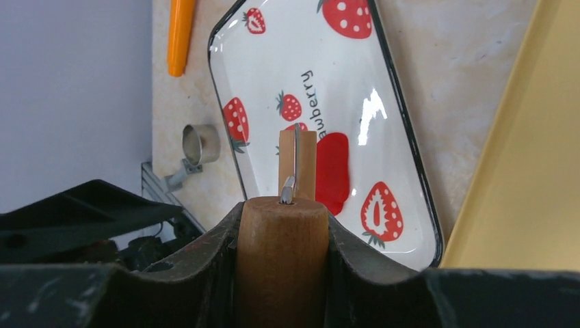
distance camera the round metal cutter at x=200, y=143
Use centimetres.
47.1
If I drew a straight line from the dough at x=333, y=170 to the round metal cutter at x=200, y=143, how long would it be, in centimetres?
24.2
Let me check the distance from the spot at pixel x=468, y=165 to the spot at pixel x=179, y=165. Use centimetres.
53.3
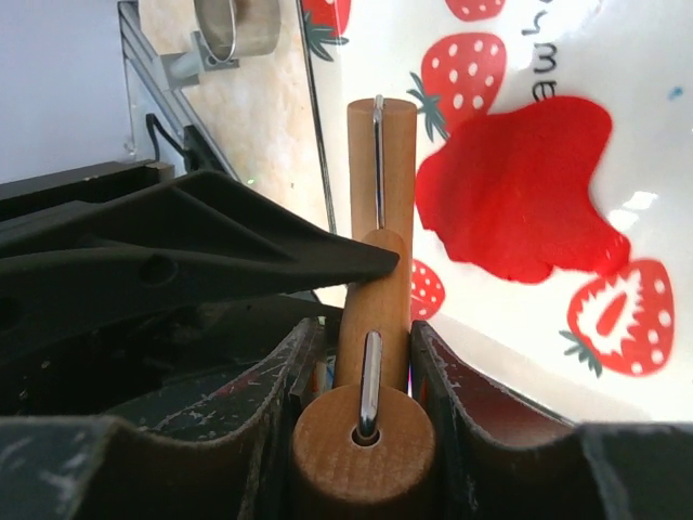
distance camera the wooden roller at x=380, y=293
Use centimetres.
16.0
If I drew a straight line from the dough at x=515, y=190 to the wooden roller at x=380, y=293, how long would it be, in centimetres?
10.1
Let me check the distance from the spot at pixel x=275, y=379 to the spot at pixel x=262, y=311. Use centimetres.
8.1
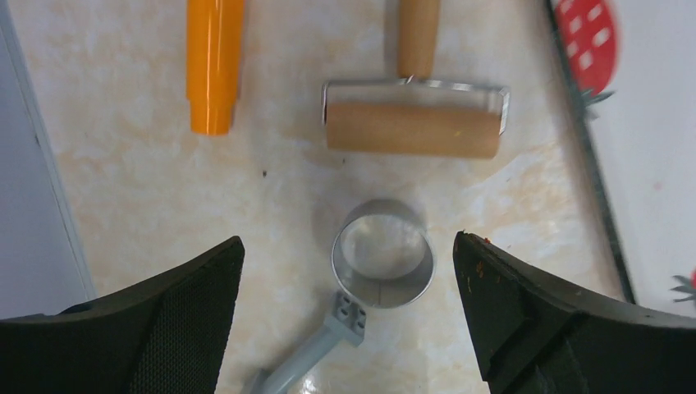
distance camera the wooden roller at x=414, y=128
Use centimetres.
21.6
If I drew a straight line from the spot at pixel x=148, y=163 to the wooden roller at x=414, y=128, how long would it be, in centimetres?
20.2
Let me check the distance from the spot at pixel x=114, y=141 to the spot at pixel x=551, y=340. Use centimetres.
30.3
